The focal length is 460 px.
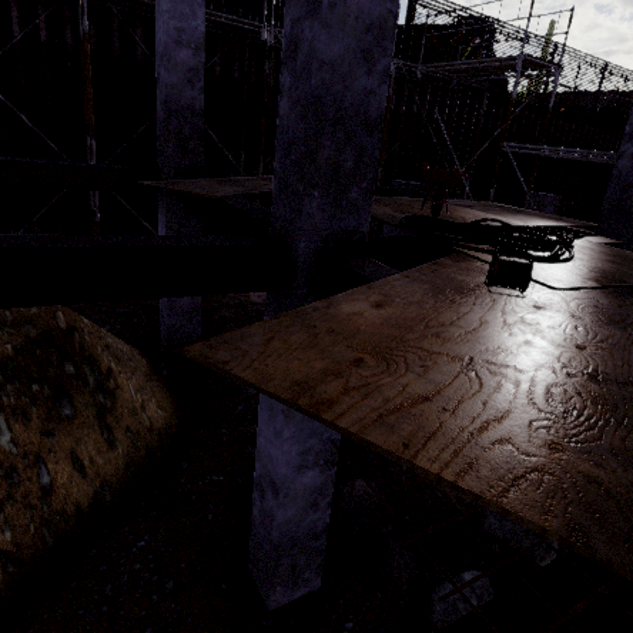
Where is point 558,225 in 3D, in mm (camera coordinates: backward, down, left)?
(-6745, -1396, -3738)

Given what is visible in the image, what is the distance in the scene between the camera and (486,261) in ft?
11.2

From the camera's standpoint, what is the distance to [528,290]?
2.98 m

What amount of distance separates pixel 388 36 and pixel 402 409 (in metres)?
2.88

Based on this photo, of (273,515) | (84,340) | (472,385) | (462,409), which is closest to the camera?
(462,409)

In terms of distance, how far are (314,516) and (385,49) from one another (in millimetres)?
4247

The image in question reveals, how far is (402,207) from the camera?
602cm

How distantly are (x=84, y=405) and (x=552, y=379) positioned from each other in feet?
19.9

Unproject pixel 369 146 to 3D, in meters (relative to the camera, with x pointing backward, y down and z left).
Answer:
(-3.43, -1.30, -0.41)

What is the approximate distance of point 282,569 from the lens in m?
4.75

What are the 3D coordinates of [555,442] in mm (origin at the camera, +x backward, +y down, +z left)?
(-1353, 387, -732)

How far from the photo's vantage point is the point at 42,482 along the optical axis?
5.72 meters

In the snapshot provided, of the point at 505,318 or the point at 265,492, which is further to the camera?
the point at 265,492

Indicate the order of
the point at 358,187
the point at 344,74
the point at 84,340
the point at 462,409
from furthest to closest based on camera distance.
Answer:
the point at 84,340 > the point at 358,187 > the point at 344,74 > the point at 462,409

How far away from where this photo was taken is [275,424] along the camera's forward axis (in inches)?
167

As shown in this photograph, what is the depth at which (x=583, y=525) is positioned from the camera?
105 centimetres

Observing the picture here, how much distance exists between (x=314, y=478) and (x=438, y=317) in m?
2.75

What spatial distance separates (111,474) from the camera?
6537 millimetres

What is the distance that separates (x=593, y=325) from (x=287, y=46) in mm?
2874

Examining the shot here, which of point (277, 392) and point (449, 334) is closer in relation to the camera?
point (277, 392)

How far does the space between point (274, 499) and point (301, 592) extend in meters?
1.38

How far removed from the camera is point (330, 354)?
1.79m

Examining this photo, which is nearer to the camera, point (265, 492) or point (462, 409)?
point (462, 409)
